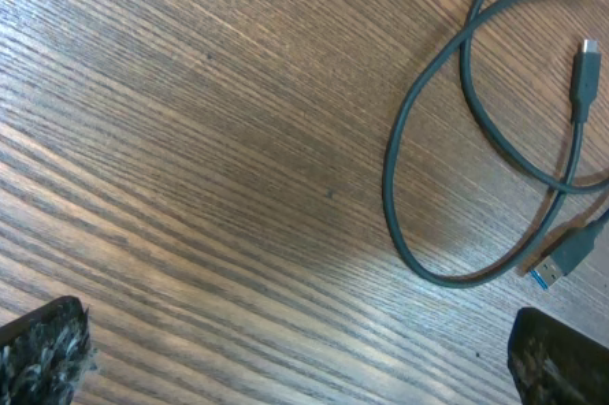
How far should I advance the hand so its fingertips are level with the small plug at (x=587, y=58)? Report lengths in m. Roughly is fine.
0.15 m
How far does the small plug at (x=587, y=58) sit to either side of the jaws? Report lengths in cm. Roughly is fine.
right: 14 cm
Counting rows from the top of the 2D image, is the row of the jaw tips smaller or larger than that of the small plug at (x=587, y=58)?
larger
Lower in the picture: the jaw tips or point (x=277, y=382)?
point (x=277, y=382)
